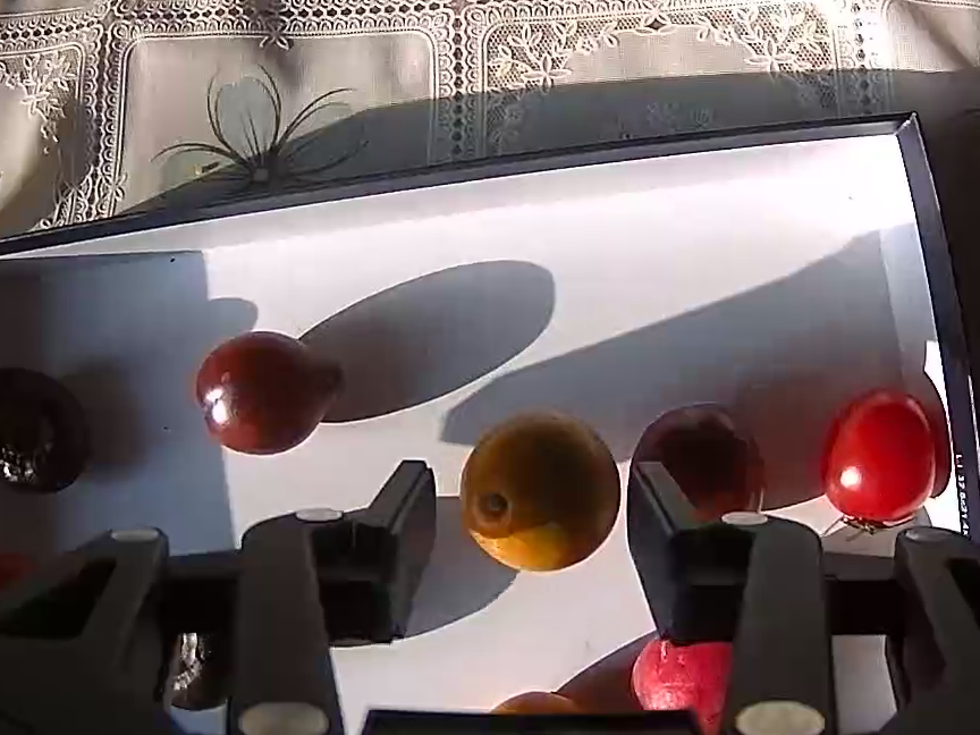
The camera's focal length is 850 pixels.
If the photo were mistakenly rotated 180 degrees and then flipped left-to-right, which side of centre would the red tomato at (878, 459) be on, left or right? right
Sliding the dark red round fruit at (267, 388) straight sideways out of the frame, which way is the shorter trip, right or left? left
Which direction, right or left, is a sideways-moving arm going if it passes over the dark red round fruit at (267, 388) before the red tomato at (878, 459)? right
